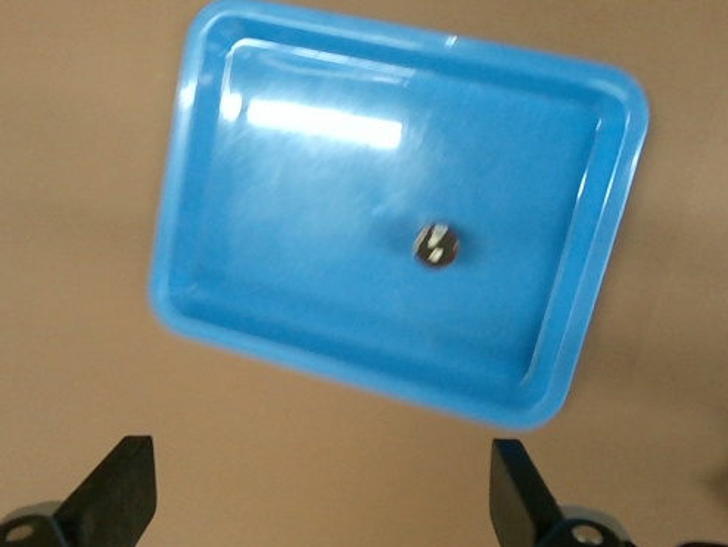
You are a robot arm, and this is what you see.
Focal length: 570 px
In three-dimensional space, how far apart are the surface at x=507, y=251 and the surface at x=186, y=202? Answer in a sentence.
Measured in 3D, the distance from the surface at x=507, y=251 to the surface at x=186, y=202 is 25.5 cm.
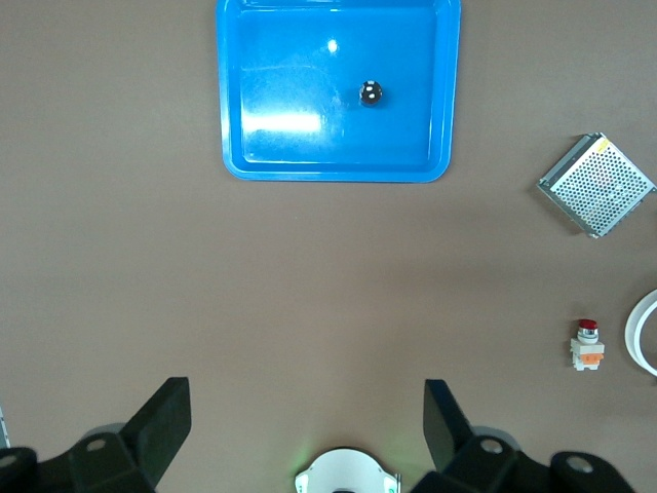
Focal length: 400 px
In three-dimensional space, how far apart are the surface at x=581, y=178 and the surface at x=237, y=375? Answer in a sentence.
Measured in 3D, the distance from the surface at x=581, y=178 to the surface at x=237, y=375 is 63.0 cm.
